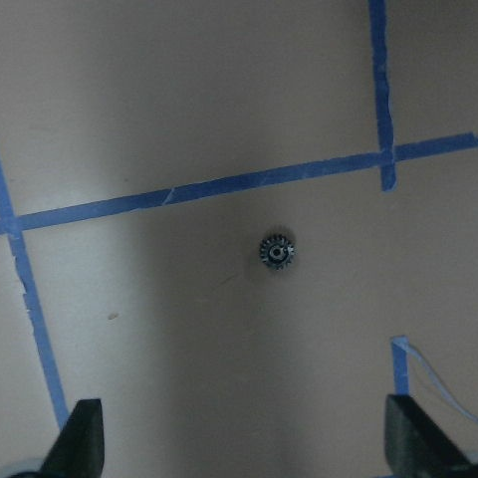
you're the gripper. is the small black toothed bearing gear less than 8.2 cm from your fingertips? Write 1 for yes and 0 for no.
0
